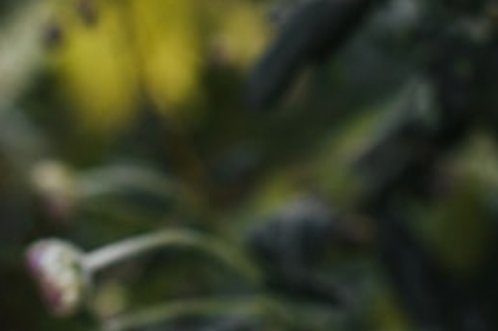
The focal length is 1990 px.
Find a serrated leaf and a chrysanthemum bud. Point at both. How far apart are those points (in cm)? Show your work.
Serrated leaf: at (311, 37), depth ≈ 44.3 cm
Chrysanthemum bud: at (60, 274), depth ≈ 41.5 cm
Difference in the image plane ≈ 7.2 cm
Depth difference = 44.3 - 41.5 = 2.8 cm
Total distance = √(difference in the image plane² + depth difference²) = √(7.2² + 2.8²) = 7.7 cm
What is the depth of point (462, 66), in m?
0.466
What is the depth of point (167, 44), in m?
0.561
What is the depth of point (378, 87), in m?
0.507
